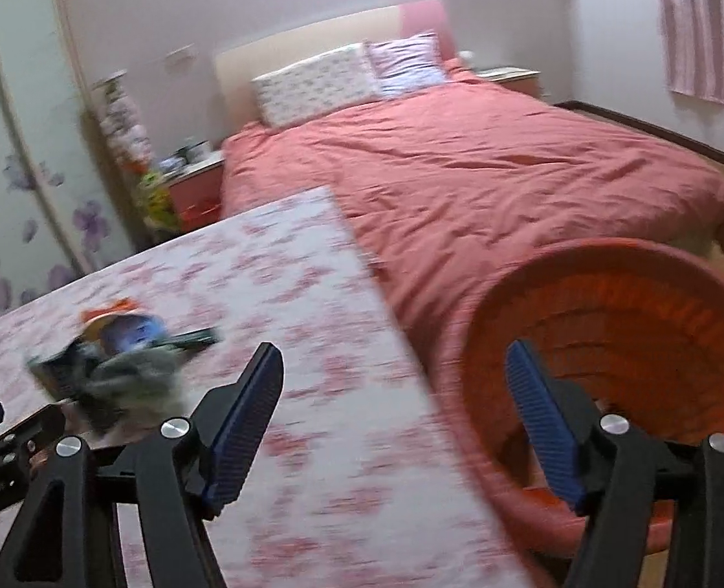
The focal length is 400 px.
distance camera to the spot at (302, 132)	1864 mm
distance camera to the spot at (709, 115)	1494 mm
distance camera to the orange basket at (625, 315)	333 mm
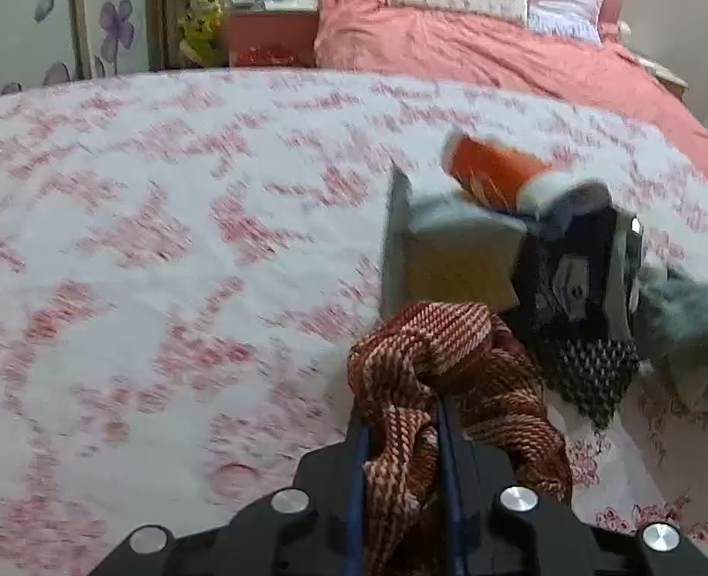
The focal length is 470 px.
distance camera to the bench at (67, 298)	187 mm
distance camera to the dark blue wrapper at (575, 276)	166 mm
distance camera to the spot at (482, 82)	1150 mm
